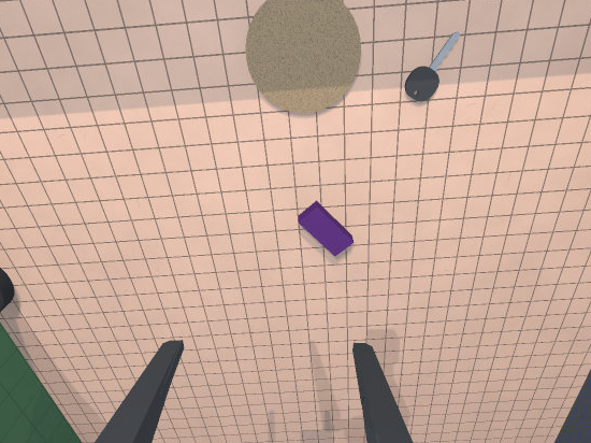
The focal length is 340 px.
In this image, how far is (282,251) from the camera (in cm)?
38.5

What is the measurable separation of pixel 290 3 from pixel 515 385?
1.909 ft

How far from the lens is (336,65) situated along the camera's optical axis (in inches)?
11.18

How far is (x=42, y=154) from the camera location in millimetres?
331

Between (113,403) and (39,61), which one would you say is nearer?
(39,61)

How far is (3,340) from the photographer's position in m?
0.56

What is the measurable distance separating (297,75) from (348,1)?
0.07m

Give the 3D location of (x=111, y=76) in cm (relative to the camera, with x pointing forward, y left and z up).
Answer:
(29.5, 16.1, 12.7)

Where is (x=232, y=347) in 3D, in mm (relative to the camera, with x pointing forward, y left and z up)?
(465, 85, -170)

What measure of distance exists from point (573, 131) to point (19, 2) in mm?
494

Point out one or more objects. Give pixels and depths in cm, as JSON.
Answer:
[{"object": "block", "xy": [325, 228], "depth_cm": 35.3}, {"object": "key", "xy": [428, 74], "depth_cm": 28.7}, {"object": "coaster", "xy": [303, 48], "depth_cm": 27.8}]

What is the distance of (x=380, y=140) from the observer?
0.32 meters

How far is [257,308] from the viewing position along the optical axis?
42.9cm

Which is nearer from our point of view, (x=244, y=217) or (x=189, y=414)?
(x=244, y=217)

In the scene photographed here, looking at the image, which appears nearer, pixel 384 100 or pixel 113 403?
pixel 384 100

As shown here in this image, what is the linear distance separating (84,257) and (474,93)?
0.44 metres

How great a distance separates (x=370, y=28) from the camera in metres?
0.27

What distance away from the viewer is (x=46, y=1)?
26.8 centimetres
